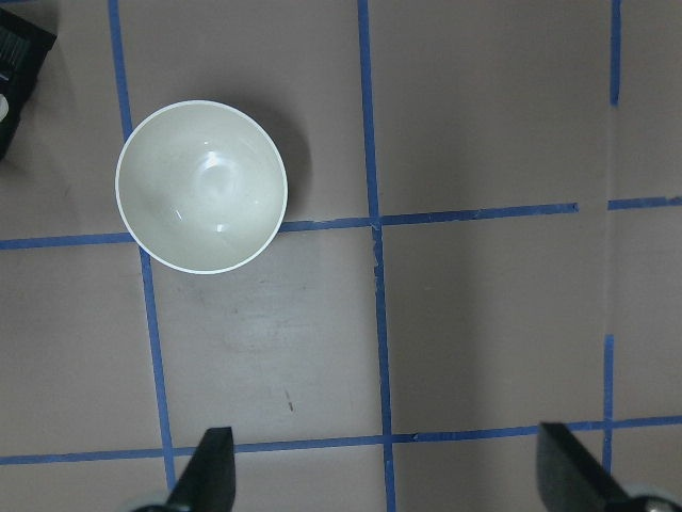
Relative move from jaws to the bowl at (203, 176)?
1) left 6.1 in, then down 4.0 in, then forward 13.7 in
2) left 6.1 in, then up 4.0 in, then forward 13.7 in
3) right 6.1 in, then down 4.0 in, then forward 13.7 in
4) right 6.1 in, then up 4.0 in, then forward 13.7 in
2)
